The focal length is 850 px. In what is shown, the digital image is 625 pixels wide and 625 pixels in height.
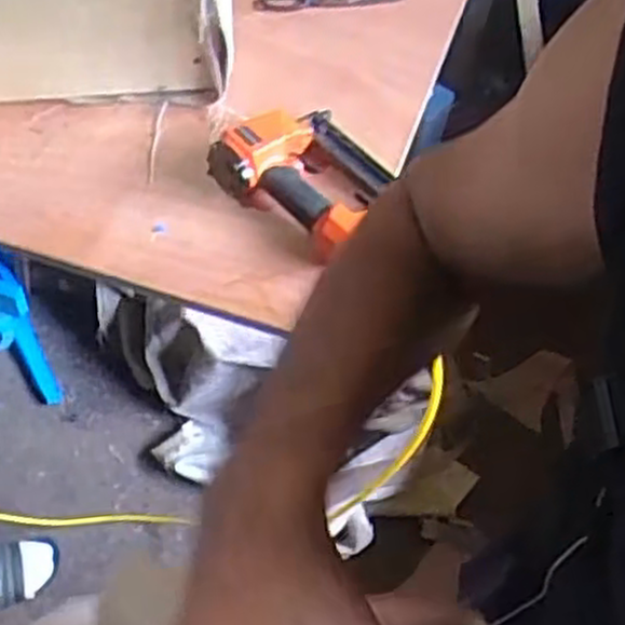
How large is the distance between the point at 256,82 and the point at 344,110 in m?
0.119

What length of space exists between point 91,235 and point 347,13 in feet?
1.649

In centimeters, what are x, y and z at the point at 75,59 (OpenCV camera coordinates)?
(-28.5, -29.9, 102.5)

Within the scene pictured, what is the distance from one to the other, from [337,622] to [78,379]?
143.9 centimetres

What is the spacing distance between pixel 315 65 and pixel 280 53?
0.160ft

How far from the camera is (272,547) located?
0.333m

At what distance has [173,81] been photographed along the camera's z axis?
3.493ft

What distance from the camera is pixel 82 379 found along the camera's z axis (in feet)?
5.527

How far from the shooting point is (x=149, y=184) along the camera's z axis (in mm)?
987

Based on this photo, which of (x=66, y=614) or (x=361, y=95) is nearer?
(x=66, y=614)

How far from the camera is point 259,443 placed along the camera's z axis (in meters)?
0.361

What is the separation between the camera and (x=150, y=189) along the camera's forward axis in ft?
3.219

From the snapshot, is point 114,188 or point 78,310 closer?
point 114,188

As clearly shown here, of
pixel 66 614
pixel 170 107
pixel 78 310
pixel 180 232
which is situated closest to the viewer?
pixel 66 614

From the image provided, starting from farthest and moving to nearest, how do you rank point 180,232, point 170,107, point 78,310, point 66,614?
point 78,310 > point 170,107 > point 180,232 > point 66,614

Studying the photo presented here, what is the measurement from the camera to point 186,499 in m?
1.520

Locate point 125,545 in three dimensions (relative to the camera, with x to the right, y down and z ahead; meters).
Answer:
(-0.333, 0.416, 1.463)

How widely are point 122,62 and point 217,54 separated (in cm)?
12.8

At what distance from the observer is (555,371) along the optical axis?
5.416 ft

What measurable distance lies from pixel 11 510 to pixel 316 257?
84.8 centimetres

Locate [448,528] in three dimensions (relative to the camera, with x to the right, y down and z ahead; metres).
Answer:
(0.237, 0.383, 1.513)

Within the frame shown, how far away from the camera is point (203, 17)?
0.932 meters
